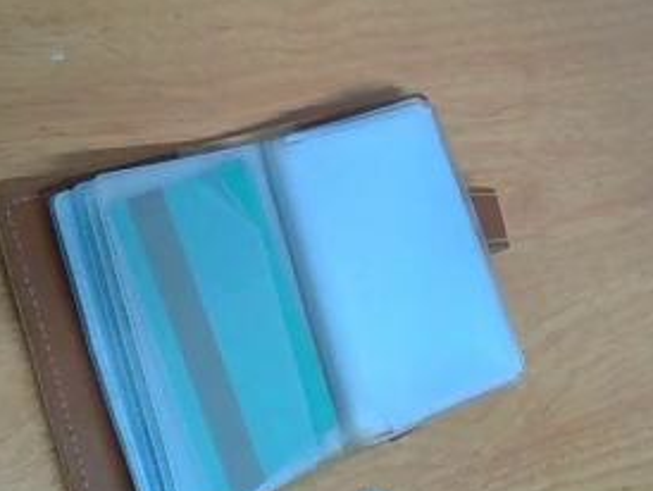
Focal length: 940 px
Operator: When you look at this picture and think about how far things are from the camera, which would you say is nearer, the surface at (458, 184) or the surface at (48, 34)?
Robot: Should be the surface at (48, 34).
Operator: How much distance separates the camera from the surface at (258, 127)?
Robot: Estimated at 0.289 meters.
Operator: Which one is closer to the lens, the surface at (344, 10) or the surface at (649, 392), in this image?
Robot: I'd say the surface at (344, 10).
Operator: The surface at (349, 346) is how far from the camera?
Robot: Roughly 0.282 meters from the viewpoint.
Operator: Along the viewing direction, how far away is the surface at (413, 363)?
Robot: 0.288 meters from the camera.
